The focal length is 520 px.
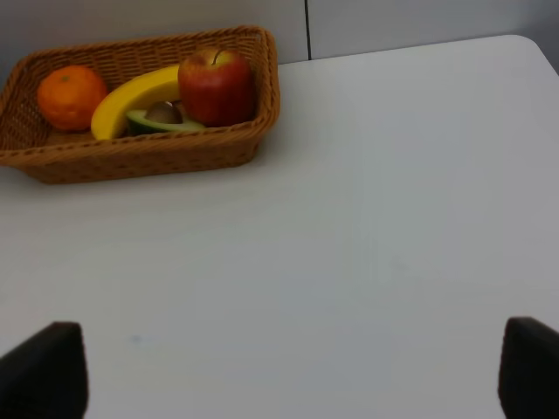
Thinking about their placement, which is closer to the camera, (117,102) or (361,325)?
(361,325)

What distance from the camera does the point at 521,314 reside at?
0.403m

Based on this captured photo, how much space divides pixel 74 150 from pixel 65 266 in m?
0.106

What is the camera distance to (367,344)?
1.313ft

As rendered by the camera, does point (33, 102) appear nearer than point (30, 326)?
No

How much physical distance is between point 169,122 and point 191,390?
25.8 centimetres

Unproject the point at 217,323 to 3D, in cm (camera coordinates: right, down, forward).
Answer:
(-5.0, 8.9, 42.6)

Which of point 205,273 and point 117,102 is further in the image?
point 117,102

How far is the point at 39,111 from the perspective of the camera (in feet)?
1.969

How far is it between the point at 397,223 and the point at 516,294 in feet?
0.371

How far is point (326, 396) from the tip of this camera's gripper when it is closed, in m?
0.278

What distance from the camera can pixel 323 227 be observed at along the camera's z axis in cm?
48.1

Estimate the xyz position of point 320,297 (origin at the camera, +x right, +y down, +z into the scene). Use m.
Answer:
(0.034, 0.069, 0.432)

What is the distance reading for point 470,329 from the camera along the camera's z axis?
15.73 inches

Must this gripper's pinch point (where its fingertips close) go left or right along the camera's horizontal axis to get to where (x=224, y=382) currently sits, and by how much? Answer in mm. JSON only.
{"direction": "left", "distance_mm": 44}

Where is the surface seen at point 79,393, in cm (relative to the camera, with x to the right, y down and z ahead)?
(-4.2, 3.8, 11.4)

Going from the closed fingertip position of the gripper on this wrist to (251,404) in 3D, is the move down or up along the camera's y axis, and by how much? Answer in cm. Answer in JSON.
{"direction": "down", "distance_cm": 10.6}

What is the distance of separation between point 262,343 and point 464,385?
0.149 m

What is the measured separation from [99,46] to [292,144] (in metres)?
0.253

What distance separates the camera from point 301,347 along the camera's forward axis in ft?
1.325

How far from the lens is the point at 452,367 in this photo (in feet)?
1.253

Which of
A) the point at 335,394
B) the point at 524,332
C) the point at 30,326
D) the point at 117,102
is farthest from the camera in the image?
the point at 117,102

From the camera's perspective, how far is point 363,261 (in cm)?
45.1

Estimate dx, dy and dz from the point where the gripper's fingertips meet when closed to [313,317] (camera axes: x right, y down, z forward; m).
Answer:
(0.023, 0.053, 0.301)

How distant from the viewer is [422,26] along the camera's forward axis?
641 millimetres

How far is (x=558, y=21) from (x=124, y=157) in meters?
0.542

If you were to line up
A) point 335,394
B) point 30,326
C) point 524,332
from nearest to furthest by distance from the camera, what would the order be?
point 524,332 < point 335,394 < point 30,326
